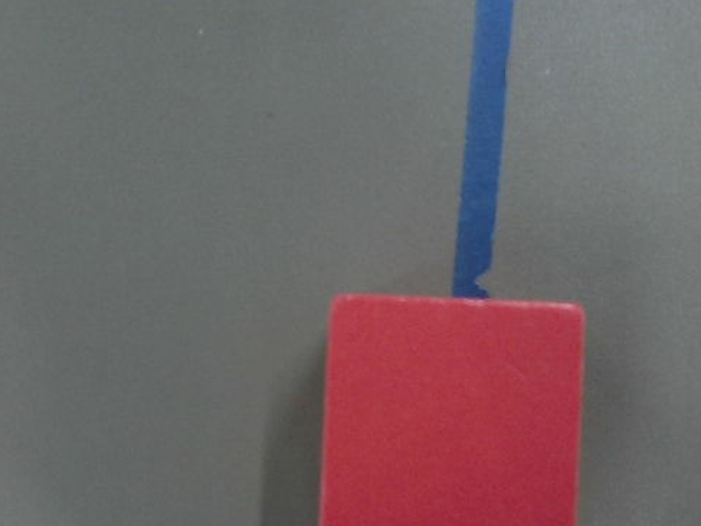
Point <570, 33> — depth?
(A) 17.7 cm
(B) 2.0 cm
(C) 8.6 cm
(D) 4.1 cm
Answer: (A)
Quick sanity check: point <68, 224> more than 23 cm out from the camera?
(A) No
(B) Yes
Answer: (A)
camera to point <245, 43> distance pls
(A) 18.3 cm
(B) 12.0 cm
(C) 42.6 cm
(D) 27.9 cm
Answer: (A)
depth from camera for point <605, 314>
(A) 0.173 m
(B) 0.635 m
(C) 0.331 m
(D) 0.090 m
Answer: (A)
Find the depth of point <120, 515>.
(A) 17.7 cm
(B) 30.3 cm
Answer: (A)
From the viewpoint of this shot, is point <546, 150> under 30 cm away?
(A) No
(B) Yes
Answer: (B)
